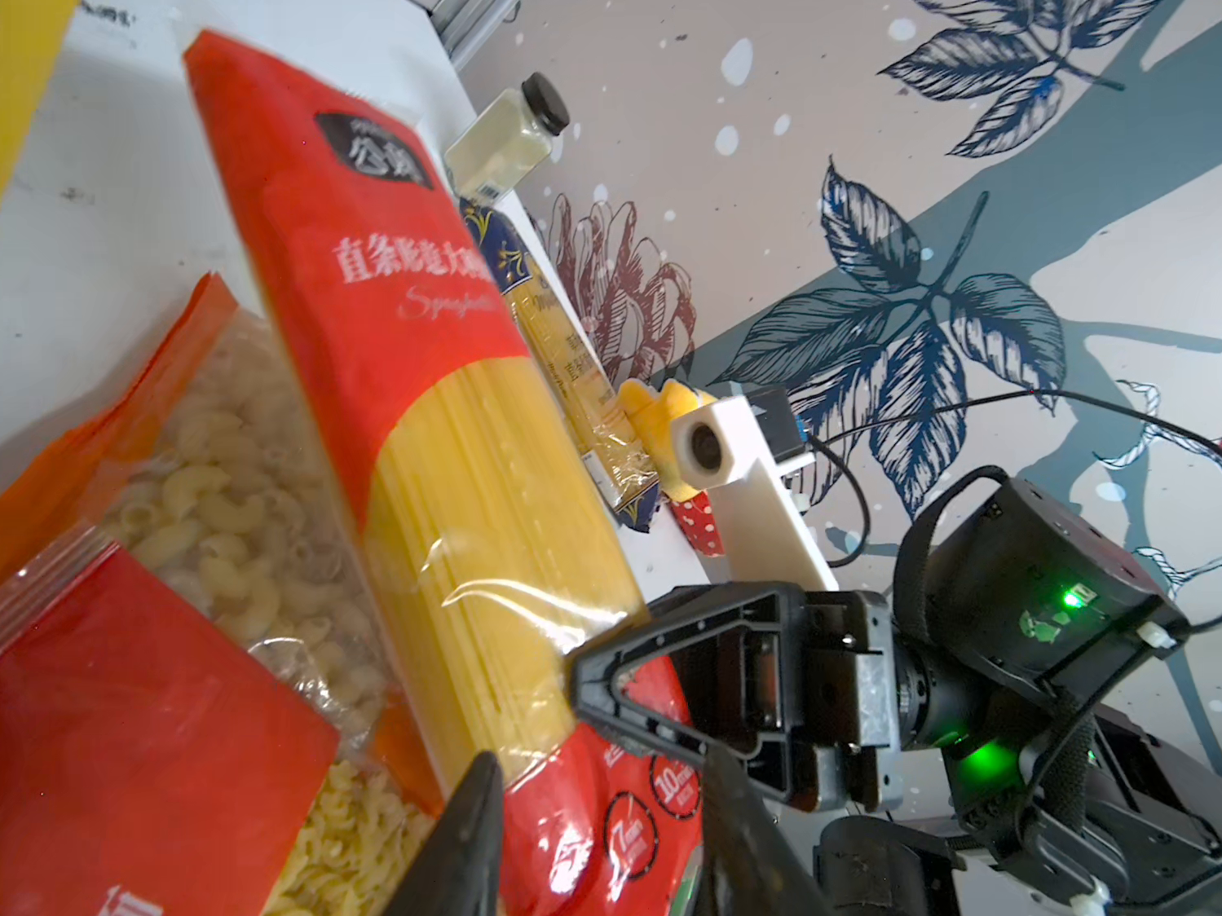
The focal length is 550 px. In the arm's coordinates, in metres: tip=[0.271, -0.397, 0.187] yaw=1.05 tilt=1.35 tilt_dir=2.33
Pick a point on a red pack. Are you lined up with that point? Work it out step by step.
Red pack: pixel (68, 791)
Going straight down, the gripper lands at: (250, 852)
Offset right in the picture ≈ -0.044 m
Offset up in the picture ≈ 0.008 m
Picture right, in the arm's axes = (cos(yaw), sin(yaw)) = (cos(1.05), sin(1.05)) = (0.498, 0.867)
Picture up, in the arm's axes = (-sin(yaw), cos(yaw)) = (-0.867, 0.498)
Move = offset right · picture right + offset up · picture up = -0.044 · (0.498, 0.867) + 0.008 · (-0.867, 0.498) = (-0.029, -0.034) m
New position = tip + move = (0.271, -0.397) + (-0.029, -0.034) = (0.242, -0.431) m
Distance to move = √((-0.029)² + (-0.034)²) = 0.045 m
Lined up (within 0.02 m)? 0.045 ≥ 0.02, so no
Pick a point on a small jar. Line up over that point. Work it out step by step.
Small jar: pixel (508, 139)
Going straight down, the gripper lands at: (250, 852)
Offset right in the picture ≈ 0.000 m
Offset up in the picture ≈ 0.439 m
Picture right, in the arm's axes = (cos(yaw), sin(yaw)) = (cos(1.05), sin(1.05)) = (0.498, 0.867)
Picture up, in the arm's axes = (-sin(yaw), cos(yaw)) = (-0.867, 0.498)
Move = offset right · picture right + offset up · picture up = 0.000 · (0.498, 0.867) + 0.439 · (-0.867, 0.498) = (-0.381, 0.219) m
New position = tip + move = (0.271, -0.397) + (-0.381, 0.219) = (-0.110, -0.178) m
Distance to move = √((-0.381)² + 0.219²) = 0.439 m
Already lined up (within 0.02 m)? 0.439 ≥ 0.02, so no
